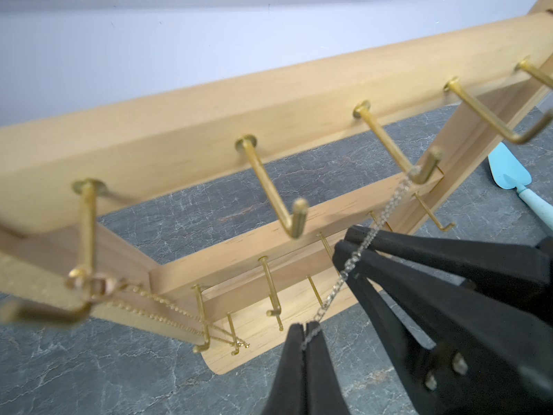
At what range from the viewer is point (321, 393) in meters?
0.062

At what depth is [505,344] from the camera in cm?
6.2

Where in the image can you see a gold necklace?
[151,305]

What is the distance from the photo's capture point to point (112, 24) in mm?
355

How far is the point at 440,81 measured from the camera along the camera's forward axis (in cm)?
7.9

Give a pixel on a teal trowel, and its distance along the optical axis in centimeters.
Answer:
(524,194), 34.7 centimeters

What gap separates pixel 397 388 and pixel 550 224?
33.6cm

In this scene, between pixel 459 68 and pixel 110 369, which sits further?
pixel 110 369

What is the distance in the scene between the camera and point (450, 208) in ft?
1.155

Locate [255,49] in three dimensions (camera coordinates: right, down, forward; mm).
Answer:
(-34, -249, 394)

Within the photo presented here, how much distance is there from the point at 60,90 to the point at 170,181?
0.511m

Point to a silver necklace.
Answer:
[393,201]

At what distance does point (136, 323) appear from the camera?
123mm

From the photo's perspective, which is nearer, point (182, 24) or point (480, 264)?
point (480, 264)

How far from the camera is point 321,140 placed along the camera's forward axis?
3.11 inches

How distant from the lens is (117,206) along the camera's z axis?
0.069 m

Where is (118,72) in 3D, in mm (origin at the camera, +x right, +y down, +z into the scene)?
(-256, -207, 406)

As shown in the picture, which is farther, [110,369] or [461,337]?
[110,369]

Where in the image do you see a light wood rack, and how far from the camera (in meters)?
(215, 118), 0.060 meters

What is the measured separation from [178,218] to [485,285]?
35.8 cm

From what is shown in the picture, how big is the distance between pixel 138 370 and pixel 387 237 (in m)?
0.304
